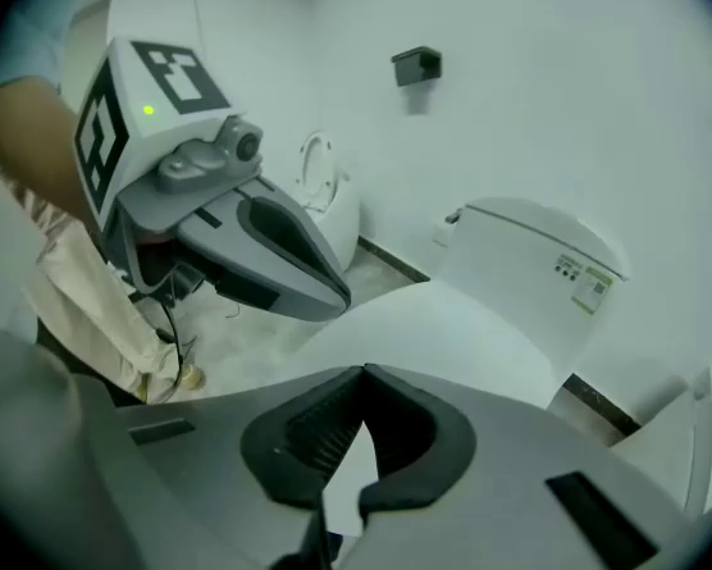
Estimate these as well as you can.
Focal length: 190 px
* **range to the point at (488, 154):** 19.3 inches
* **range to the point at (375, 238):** 50.7 inches
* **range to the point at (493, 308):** 14.5 inches
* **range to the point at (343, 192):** 36.2 inches
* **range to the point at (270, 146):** 49.0 inches
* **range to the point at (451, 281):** 17.6 inches
